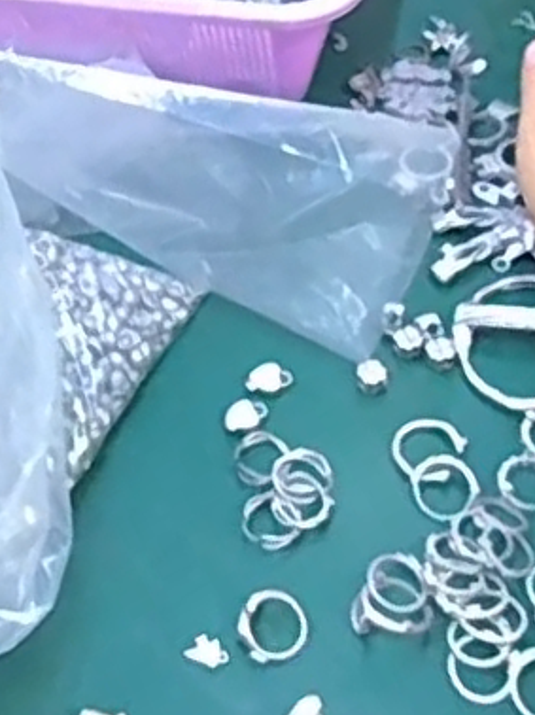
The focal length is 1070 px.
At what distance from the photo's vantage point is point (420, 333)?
1.440ft

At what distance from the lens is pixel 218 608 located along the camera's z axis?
0.38m

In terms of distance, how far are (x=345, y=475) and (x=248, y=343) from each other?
0.07m

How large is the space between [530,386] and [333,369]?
0.07 m

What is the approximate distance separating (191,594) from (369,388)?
4.18 inches

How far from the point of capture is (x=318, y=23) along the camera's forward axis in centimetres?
47.2

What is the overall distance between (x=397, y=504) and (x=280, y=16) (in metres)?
0.22

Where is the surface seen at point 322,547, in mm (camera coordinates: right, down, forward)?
(19, 65, 391)

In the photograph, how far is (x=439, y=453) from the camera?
410mm

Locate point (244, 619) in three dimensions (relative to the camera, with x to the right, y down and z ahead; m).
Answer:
(-0.008, 0.085, 0.372)

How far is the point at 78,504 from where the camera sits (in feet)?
1.32

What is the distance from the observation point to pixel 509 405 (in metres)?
0.42

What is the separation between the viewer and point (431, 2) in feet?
1.91

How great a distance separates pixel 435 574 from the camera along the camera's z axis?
1.249 ft

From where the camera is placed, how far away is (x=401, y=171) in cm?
49.2

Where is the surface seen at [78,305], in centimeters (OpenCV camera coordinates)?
(-7.5, -2.1, 42.3)
